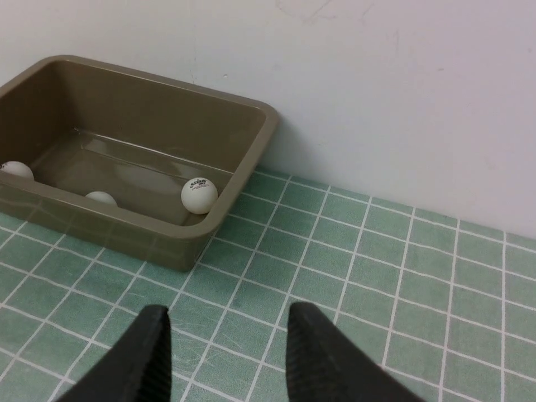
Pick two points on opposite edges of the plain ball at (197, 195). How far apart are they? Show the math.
Physical size ~ 4.1 cm
Endpoints: (188, 211), (208, 179)
Apparent size = sqrt((208 - 188)**2 + (211 - 179)**2) = 38 px
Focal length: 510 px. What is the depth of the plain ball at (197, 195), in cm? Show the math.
Depth = focal length * physical size / apparent size = 510 * 4.1 / 38 = 55.0 cm
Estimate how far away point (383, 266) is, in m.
0.517
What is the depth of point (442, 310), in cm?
47.8
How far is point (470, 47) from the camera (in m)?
0.453
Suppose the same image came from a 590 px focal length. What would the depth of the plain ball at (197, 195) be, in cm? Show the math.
Depth = focal length * physical size / apparent size = 590 * 4.1 / 38 = 63.7 cm
